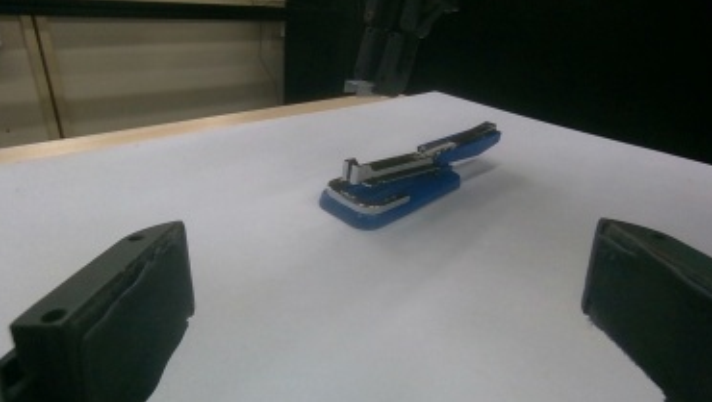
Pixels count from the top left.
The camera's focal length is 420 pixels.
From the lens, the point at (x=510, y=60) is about 1000 mm away.
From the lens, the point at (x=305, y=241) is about 279 mm away.
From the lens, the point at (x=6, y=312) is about 196 mm away.
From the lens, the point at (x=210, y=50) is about 1565 mm away.
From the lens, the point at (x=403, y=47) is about 272 mm away.
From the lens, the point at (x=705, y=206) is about 411 mm away.
